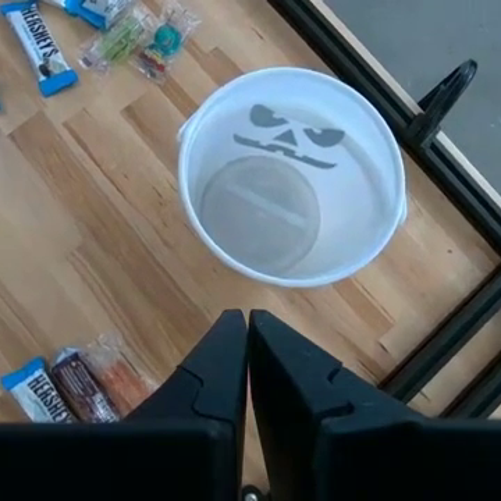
[request] Can you confirm the jaws are lined up with the round white plastic cup located at column 294, row 201 to within 42 millimetres?
[reply] Nope.
[request] Is the round white plastic cup located at column 294, row 201 beyond where the jaws end up after a 200 millimetres advance along their pointing direction?
[reply] Yep.
